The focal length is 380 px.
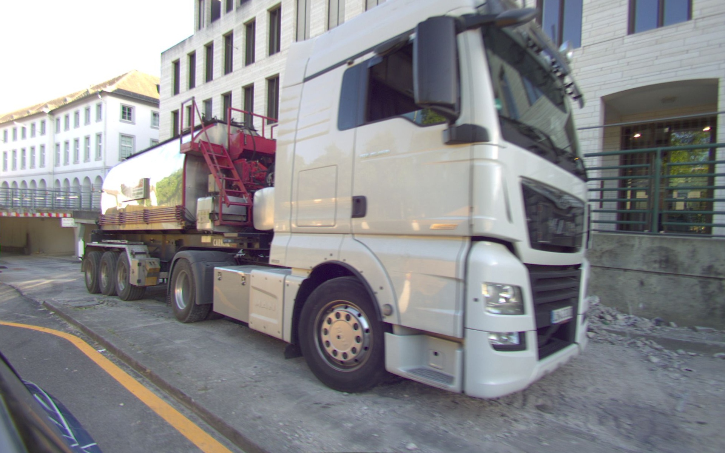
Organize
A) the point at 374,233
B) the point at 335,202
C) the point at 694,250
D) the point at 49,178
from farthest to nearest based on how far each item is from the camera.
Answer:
the point at 49,178 > the point at 694,250 > the point at 335,202 > the point at 374,233

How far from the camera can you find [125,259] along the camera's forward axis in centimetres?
769

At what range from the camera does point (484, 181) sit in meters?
2.45

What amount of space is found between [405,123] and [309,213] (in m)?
1.31

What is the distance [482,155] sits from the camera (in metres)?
2.48

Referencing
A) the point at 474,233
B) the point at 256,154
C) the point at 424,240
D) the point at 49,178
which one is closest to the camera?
the point at 474,233

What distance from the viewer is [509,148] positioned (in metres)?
2.45

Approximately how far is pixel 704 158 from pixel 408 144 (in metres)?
4.65

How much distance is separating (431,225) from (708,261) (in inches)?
178

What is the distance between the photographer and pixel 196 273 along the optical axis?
18.0 feet

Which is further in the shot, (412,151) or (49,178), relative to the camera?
(49,178)

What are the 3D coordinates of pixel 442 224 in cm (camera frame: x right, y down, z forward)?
(60, -1, 264)

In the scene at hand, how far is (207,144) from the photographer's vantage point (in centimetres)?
626

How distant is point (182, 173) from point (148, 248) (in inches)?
108

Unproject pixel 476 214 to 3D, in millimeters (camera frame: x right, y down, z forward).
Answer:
(789, -68, 2479)

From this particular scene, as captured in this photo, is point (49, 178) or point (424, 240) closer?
point (424, 240)

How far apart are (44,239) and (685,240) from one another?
38457mm

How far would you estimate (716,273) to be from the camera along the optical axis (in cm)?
475

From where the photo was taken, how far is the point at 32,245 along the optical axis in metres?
32.0

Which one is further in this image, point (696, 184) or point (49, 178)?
point (49, 178)

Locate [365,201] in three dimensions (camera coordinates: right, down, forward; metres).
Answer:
(0.08, -0.20, 3.17)

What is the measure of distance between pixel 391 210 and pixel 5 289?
12.8 meters

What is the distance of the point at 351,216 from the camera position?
3250 millimetres
